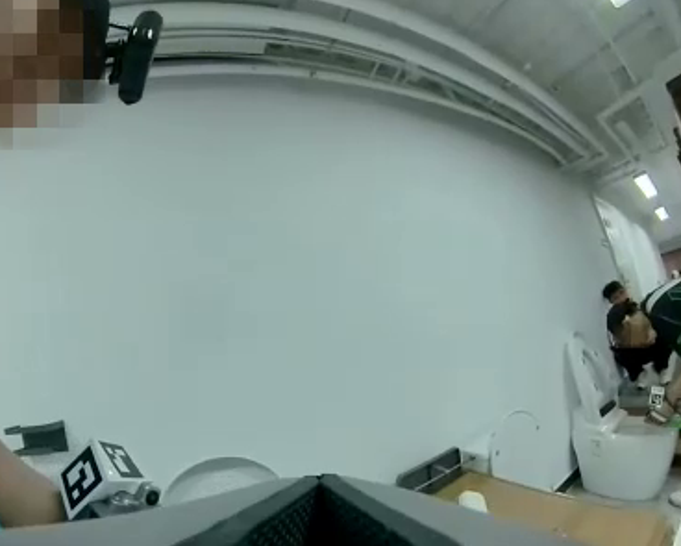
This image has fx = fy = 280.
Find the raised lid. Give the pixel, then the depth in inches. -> (x=215, y=476), 19.0 inches
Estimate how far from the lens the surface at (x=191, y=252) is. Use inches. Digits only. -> 34.0
